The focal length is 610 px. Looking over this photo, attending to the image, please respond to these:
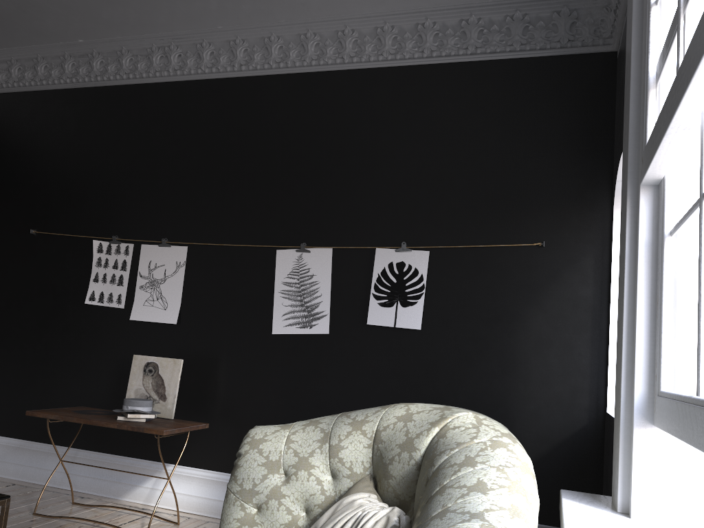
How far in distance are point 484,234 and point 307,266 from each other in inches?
53.0

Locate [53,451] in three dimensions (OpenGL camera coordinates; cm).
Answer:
(-251, -147, -513)

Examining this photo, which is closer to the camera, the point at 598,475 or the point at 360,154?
the point at 598,475

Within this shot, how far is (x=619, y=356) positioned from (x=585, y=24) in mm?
3153

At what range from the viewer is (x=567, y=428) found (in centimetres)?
395

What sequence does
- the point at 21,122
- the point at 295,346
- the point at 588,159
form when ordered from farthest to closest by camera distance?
the point at 21,122 → the point at 295,346 → the point at 588,159

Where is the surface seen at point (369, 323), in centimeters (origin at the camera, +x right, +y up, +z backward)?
(13, -34, -444)

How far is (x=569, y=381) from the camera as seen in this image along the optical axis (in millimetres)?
3987

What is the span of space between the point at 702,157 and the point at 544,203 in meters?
2.86

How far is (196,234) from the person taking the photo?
502cm

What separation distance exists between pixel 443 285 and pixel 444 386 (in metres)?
0.71

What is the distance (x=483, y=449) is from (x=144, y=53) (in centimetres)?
486

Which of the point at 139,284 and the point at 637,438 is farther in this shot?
the point at 139,284

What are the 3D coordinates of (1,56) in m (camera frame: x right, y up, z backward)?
(-3.38, 2.12, -5.88)

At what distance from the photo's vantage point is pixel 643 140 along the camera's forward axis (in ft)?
6.02

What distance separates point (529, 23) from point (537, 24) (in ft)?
0.19

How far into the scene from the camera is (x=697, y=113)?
134cm

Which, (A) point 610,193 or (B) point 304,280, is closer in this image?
(A) point 610,193

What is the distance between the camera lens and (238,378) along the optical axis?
4.72 metres

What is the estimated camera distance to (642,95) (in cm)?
191

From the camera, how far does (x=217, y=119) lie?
16.8ft

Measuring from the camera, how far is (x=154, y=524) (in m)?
4.29

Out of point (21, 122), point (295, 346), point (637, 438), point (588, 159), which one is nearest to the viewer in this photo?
point (637, 438)
